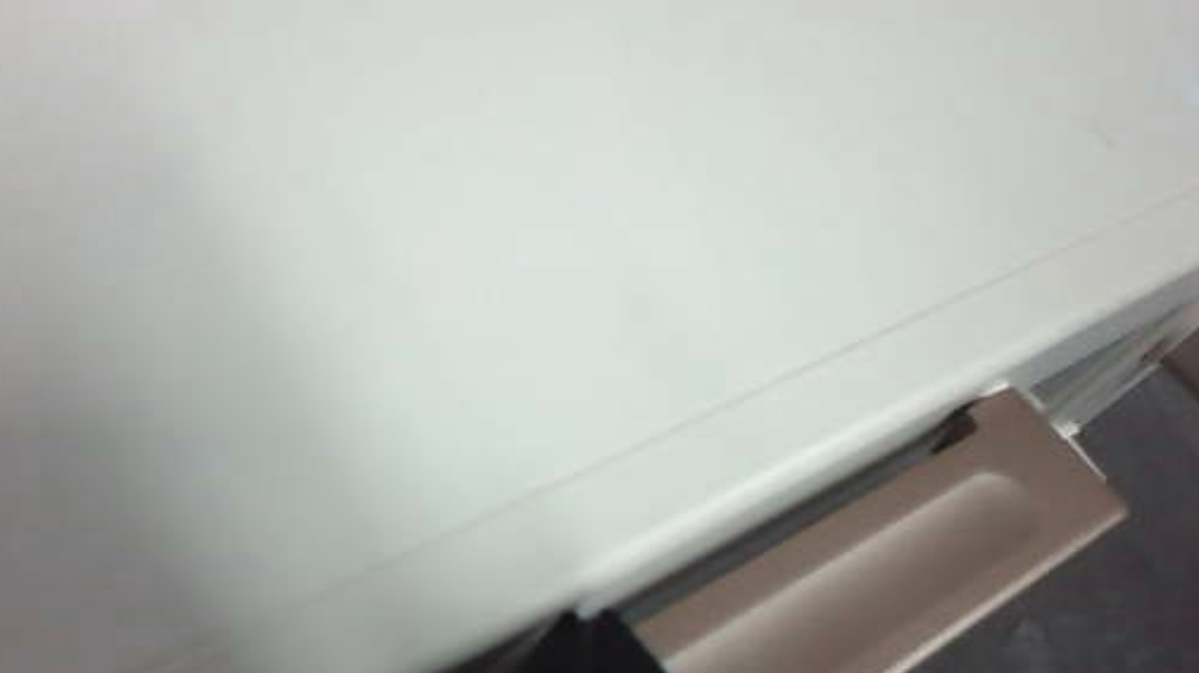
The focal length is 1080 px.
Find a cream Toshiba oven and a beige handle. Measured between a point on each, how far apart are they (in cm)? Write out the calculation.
Cream Toshiba oven: pixel (526, 167), depth ≈ 15.5 cm
Beige handle: pixel (881, 583), depth ≈ 14.7 cm
Gap in the image plane ≈ 7.6 cm
Depth gap = 15.5 - 14.7 = 0.8 cm
Straight-line distance = sqrt(gap in the image plane^2 + depth gap^2) = sqrt(7.6^2 + 0.8^2) = 7.6 cm
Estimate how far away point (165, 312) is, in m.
0.129
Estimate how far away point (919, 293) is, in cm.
16.2
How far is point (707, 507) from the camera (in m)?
0.133
